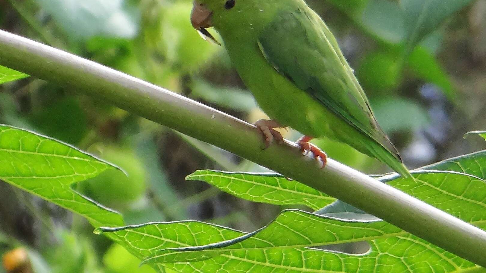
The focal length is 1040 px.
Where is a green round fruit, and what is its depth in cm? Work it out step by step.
Position in the image: (184, 38)
Endpoints: (169, 5), (197, 68)
Apparent size = √((197 - 169)² + (68 - 5)²) = 69 px
True size ≈ 3.6 cm
Depth = focal length × true size / apparent size = 1040 × 3.6 / 69 = 54.3 cm
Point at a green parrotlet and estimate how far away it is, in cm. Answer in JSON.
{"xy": [289, 62], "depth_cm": 39.0}
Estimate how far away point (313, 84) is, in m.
0.387
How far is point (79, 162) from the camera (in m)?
0.327
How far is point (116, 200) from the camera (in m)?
0.539
